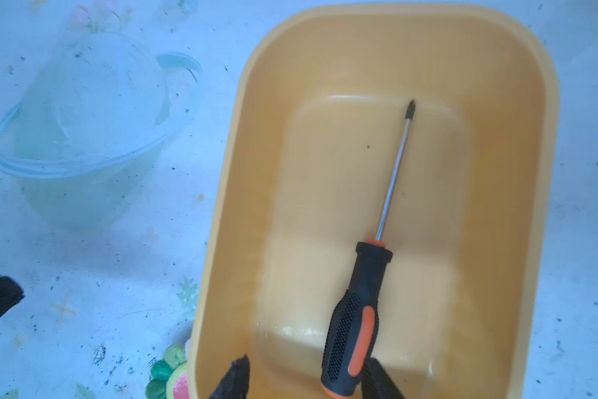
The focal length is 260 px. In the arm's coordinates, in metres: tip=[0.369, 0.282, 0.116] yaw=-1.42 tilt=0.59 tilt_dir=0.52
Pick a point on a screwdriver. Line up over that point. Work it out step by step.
Screwdriver: at (354, 320)
Where the gripper would land: (332, 311)
Offset right in the image ≈ 0.016 m
Offset up in the image ≈ -0.002 m
Image right, in the arm's axes = (cos(yaw), sin(yaw)) = (cos(-1.42), sin(-1.42)) = (0.150, -0.989)
Image up, in the arm's axes = (-sin(yaw), cos(yaw)) = (0.989, 0.150)
Move = offset right × image right + offset up × image up = 0.016 × (0.150, -0.989) + (-0.002) × (0.989, 0.150) = (0.000, -0.016) m
Goal = tip + move = (0.369, 0.282) + (0.000, -0.016) = (0.369, 0.266) m
Distance to move = √(0.000² + (-0.016)²) = 0.016 m
Lined up before moving (within 0.02 m)? 0.016 < 0.02, so yes
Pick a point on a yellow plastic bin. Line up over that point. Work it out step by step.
Yellow plastic bin: at (336, 72)
Where the gripper would land: (332, 311)
Offset right in the image ≈ 0.005 m
Offset up in the image ≈ 0.162 m
Image right, in the arm's axes = (cos(yaw), sin(yaw)) = (cos(-1.42), sin(-1.42)) = (0.150, -0.989)
Image up, in the arm's axes = (-sin(yaw), cos(yaw)) = (0.989, 0.150)
Move = offset right × image right + offset up × image up = 0.005 × (0.150, -0.989) + 0.162 × (0.989, 0.150) = (0.161, 0.019) m
Goal = tip + move = (0.369, 0.282) + (0.161, 0.019) = (0.530, 0.301) m
Distance to move = √(0.161² + 0.019²) = 0.162 m
Lined up before moving (within 0.02 m)? 0.162 ≥ 0.02, so no
